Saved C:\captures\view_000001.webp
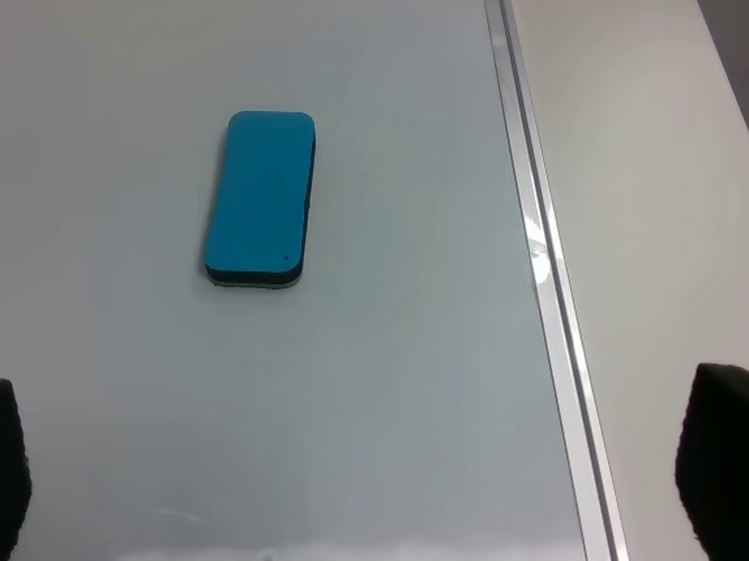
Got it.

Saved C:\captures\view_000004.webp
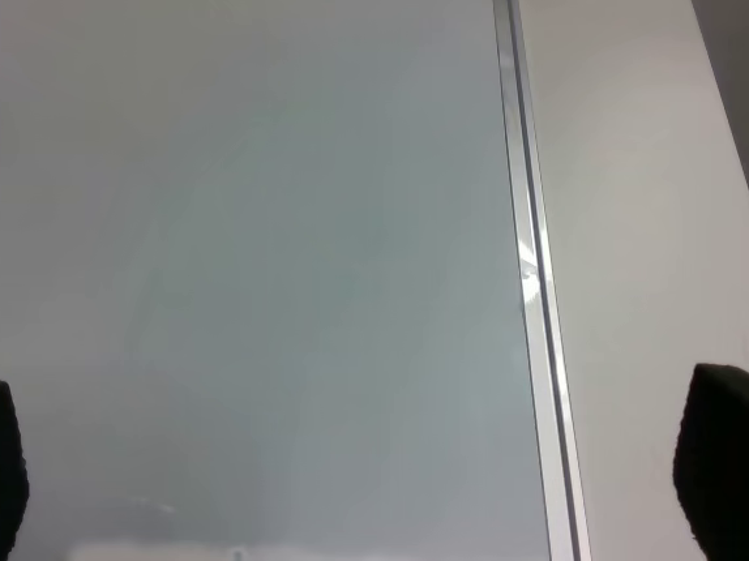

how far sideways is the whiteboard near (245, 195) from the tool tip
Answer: left 4.5 cm
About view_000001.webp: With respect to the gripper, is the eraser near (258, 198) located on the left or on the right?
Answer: left
